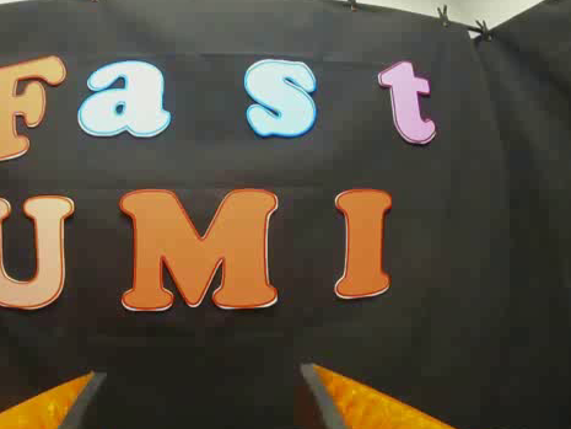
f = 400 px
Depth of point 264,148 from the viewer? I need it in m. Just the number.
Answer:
1.000
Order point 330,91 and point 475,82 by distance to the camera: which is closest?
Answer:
point 330,91
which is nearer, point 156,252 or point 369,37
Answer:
point 156,252
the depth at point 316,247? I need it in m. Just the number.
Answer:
1.015
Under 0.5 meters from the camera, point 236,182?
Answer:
no
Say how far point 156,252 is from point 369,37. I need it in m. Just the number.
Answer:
1.013
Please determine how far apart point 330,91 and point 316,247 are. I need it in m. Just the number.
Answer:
0.505
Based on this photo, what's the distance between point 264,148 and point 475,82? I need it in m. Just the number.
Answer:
0.915
